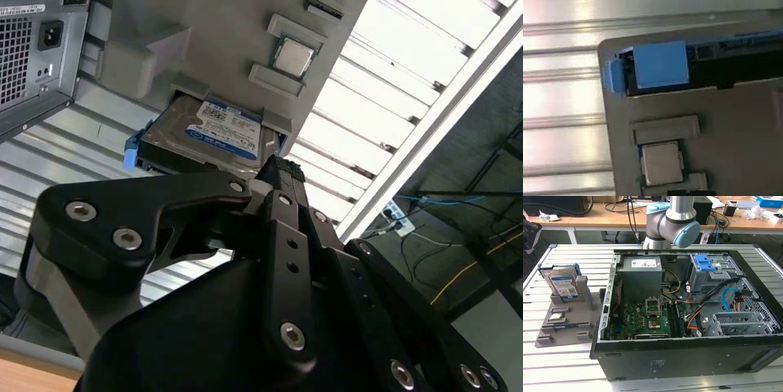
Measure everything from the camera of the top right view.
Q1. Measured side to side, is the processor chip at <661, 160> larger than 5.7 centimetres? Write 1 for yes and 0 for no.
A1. 0

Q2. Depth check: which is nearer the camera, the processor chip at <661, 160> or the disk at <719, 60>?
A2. disk

